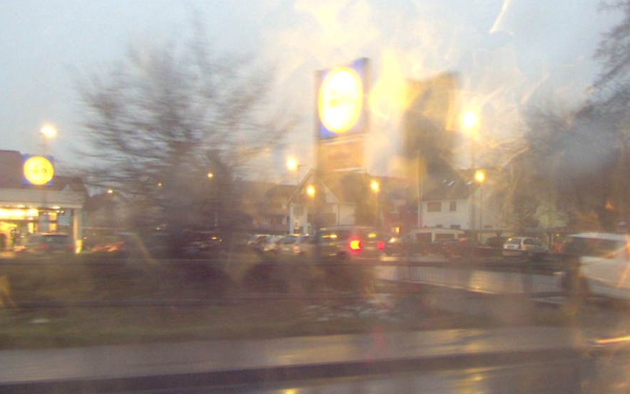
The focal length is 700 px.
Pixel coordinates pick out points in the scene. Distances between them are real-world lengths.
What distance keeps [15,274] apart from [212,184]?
500cm

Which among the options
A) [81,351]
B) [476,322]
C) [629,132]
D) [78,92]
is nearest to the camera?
[81,351]

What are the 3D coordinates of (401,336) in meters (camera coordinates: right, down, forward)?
(1.24, 1.95, 10.10)

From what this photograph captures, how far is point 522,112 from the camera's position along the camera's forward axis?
95.0ft

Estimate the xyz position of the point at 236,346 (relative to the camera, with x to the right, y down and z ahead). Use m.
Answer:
(-1.05, 1.89, 9.08)

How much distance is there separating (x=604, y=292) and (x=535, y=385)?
269cm

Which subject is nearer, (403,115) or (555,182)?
(403,115)

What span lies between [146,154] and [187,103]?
6.44 ft

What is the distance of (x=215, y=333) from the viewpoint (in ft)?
31.8

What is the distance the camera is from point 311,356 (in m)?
8.41

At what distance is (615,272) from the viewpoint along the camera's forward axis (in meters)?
15.8

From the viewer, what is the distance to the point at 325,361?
27.1 feet

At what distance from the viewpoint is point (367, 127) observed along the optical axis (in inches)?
760

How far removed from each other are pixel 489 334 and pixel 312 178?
10.6m

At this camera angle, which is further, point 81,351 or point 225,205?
point 225,205

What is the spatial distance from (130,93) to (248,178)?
3.48m

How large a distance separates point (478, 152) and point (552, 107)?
10.3 ft

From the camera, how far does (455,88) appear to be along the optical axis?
1122cm

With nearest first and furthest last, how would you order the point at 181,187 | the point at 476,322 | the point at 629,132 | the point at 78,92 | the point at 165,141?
the point at 476,322, the point at 78,92, the point at 181,187, the point at 165,141, the point at 629,132

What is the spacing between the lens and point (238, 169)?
52.3ft

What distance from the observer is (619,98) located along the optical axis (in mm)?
24707

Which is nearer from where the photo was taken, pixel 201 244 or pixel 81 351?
pixel 81 351

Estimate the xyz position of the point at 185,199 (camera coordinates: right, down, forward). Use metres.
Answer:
(-3.31, 0.07, 17.51)
